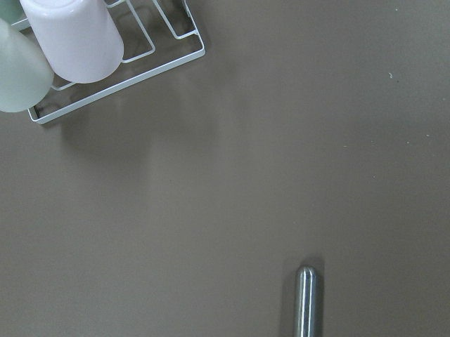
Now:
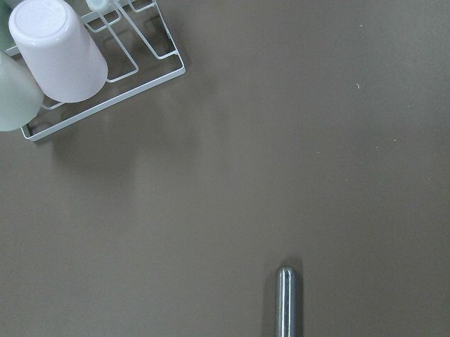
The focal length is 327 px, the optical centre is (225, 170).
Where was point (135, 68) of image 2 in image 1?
[151, 48]
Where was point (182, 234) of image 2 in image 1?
[197, 228]
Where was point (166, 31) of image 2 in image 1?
[186, 9]
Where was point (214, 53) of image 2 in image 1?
[236, 35]
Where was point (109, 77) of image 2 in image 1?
[124, 57]
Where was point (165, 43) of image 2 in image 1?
[184, 22]
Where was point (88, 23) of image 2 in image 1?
out of view
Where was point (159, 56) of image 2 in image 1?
[177, 36]
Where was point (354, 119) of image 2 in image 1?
[386, 111]
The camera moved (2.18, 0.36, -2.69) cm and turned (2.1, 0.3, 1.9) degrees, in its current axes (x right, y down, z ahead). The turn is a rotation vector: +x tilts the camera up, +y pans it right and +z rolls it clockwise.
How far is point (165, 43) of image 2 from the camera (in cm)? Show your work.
Match in image 1: (184, 22)
Lens distortion: small
With the camera's turn undone = (184, 22) rotated by (-2.1, -0.3, -1.9) degrees = (178, 38)
Parallax in x = 178 - 165 = 13 px
Pixels from centre = 178 - 225 = -47 px
Depth = (focal length * move right - pixels from centre * move ahead) / parallax = (327 * 2.18 - (-47) * (-2.69)) / 13 = (712.86 - 126.43) / 13 = 586.43 / 13 = 45.1 cm
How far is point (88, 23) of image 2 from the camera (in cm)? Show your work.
Match in image 1: out of view, so can't triangulate
Depth: about 45.7 cm
